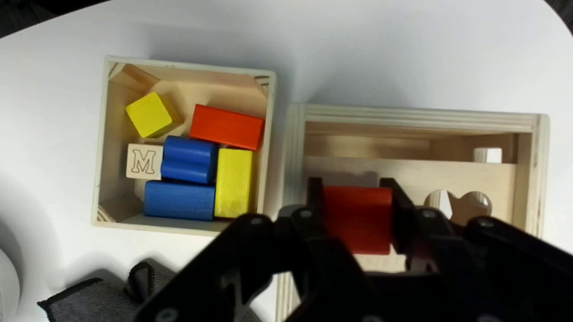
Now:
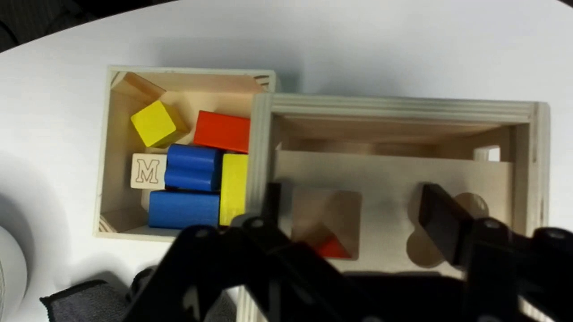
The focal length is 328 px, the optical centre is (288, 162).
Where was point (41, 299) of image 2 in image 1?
[39, 303]
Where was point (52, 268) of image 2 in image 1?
[44, 272]
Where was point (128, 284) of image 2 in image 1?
[124, 278]
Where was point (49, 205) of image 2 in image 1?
[32, 211]
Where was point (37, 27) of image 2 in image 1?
out of view
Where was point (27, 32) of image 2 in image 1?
out of view
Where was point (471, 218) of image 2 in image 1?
on the gripper
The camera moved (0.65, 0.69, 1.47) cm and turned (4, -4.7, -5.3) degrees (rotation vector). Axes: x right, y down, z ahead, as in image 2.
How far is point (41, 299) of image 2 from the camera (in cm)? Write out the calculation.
In image 1: (39, 303)
Lens distortion: small
Corrected for the turn = (39, 303) rotated by (-4, 4.7, 5.3) degrees = (60, 300)
Parallax in x = 60 - 41 = 19 px
Pixels from centre = 60 - 288 = -228 px
Depth = (focal length * move right - pixels from centre * move ahead) / parallax = (328 * 0.65 - (-228) * 1.47) / 19 = (213.2 - (-335.16)) / 19 = 548.36 / 19 = 28.9 cm
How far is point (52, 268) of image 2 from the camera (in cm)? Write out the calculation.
In image 1: (44, 272)
Lens distortion: small
Corrected for the turn = (44, 272) rotated by (-4, 4.7, 5.3) degrees = (69, 270)
Parallax in x = 69 - 52 = 17 px
Pixels from centre = 69 - 288 = -219 px
Depth = (focal length * move right - pixels from centre * move ahead) / parallax = (328 * 0.65 - (-219) * 1.47) / 17 = (213.2 - (-321.93)) / 17 = 535.13 / 17 = 31.5 cm
